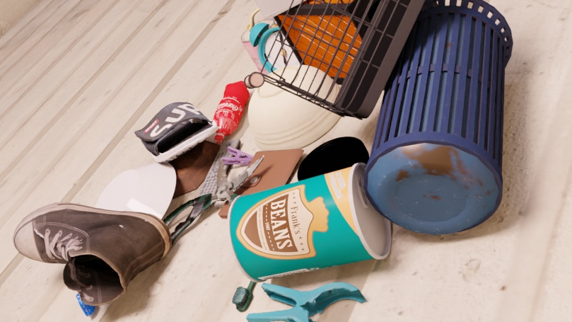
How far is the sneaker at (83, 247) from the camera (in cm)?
85.2
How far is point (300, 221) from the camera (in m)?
0.638
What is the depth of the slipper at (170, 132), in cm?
103.9
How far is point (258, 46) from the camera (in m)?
1.081
